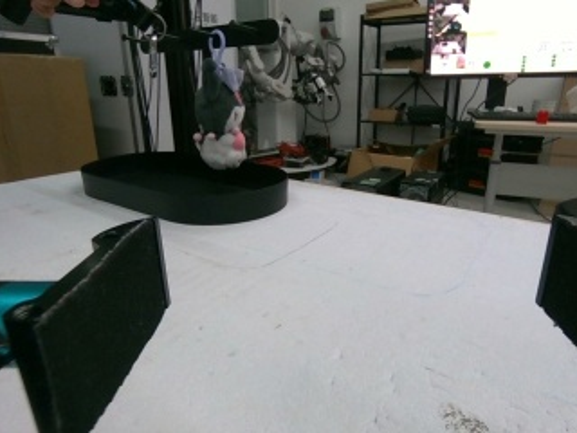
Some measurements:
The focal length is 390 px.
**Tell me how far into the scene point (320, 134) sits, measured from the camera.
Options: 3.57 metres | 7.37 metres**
3.57 metres

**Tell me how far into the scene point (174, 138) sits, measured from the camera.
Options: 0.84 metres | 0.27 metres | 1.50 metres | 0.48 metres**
1.50 metres

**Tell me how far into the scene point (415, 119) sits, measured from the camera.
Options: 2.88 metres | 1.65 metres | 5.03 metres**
2.88 metres

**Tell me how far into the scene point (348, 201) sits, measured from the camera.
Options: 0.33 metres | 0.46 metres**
0.46 metres

